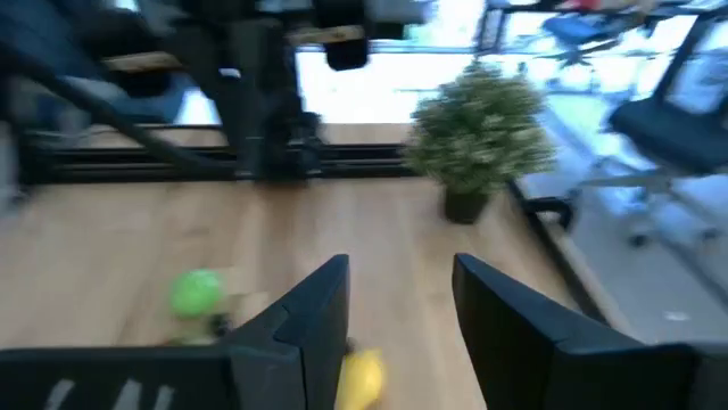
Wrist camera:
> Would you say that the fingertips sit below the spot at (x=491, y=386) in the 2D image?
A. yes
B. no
B.
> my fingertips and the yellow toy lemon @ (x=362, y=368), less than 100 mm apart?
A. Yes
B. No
B.
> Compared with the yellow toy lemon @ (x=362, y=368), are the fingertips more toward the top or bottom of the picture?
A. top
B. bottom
A.
